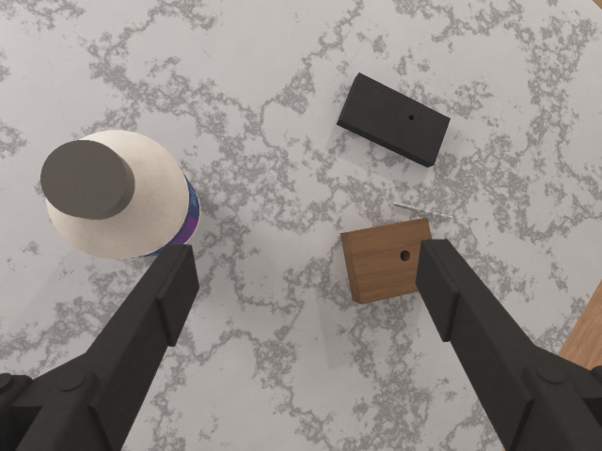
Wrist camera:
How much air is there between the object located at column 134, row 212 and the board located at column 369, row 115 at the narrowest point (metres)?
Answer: 0.13
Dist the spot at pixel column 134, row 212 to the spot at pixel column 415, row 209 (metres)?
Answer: 0.23
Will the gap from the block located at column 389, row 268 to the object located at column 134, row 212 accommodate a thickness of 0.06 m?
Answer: Yes
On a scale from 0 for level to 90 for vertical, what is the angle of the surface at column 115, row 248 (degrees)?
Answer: 55
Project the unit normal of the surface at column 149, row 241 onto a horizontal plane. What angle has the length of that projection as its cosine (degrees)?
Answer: 35
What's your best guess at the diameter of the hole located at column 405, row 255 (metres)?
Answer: 0.01
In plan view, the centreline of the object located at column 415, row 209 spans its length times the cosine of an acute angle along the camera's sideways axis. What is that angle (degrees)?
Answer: 12
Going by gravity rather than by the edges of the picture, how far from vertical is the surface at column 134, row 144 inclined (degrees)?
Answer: 35
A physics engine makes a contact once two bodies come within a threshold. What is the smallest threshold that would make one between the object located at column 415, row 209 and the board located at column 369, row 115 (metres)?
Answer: 0.04
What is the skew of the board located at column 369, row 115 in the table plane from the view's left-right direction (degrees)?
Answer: 22
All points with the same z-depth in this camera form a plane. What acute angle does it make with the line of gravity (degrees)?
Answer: 79
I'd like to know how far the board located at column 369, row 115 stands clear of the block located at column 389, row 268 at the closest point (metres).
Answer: 0.05
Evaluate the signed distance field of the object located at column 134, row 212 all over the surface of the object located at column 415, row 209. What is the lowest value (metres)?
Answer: 0.16
